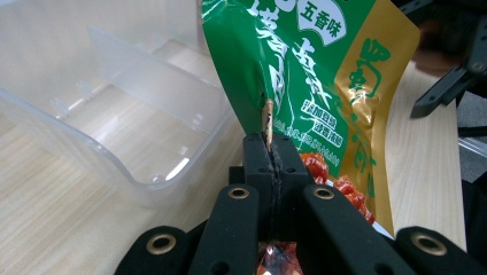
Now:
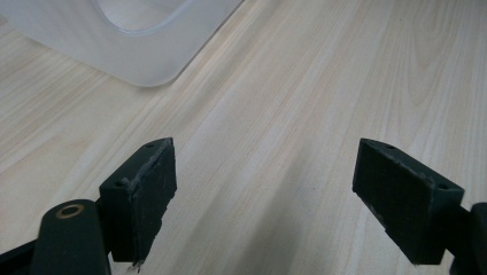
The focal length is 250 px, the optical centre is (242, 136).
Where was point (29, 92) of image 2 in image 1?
[39, 205]
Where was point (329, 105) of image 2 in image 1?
hidden
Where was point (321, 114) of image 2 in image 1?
hidden
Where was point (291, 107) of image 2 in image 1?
hidden
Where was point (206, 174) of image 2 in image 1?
out of view
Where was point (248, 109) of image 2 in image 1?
hidden
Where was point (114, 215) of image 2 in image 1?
on the gripper
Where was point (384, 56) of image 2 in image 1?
hidden
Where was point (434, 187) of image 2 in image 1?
on the gripper
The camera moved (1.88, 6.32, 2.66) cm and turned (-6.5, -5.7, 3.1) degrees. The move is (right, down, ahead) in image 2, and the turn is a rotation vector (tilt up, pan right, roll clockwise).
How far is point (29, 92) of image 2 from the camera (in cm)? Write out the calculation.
Same point in image 1: (39, 205)
Lens distortion: small
Without the rotation = (39, 205) rotated by (6.5, 5.7, -3.1) degrees = (84, 181)
Parallax in y = 181 − 92 = 89 px
Pixels from centre = 181 − 136 = 45 px
Depth = (focal length × move down − pixels from centre × move ahead) ÷ parallax = (250 × 6.32 − 45 × 2.66) ÷ 89 = (1580 − 119.7) ÷ 89 = 1460.3 ÷ 89 = 16.4 cm
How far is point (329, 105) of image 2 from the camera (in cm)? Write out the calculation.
Same point in image 1: hidden, so can't triangulate
Depth ≈ 17.0 cm
